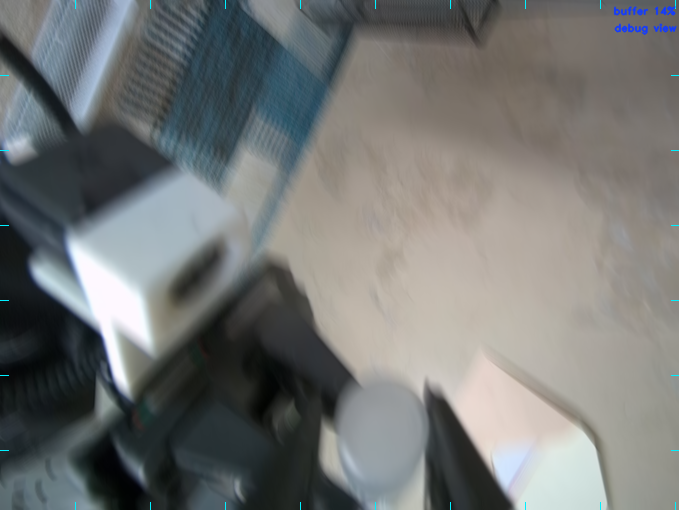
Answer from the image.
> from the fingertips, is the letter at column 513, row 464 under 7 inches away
No.
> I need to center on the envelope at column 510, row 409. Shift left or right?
Right.
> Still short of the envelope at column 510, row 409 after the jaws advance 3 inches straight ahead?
Yes.
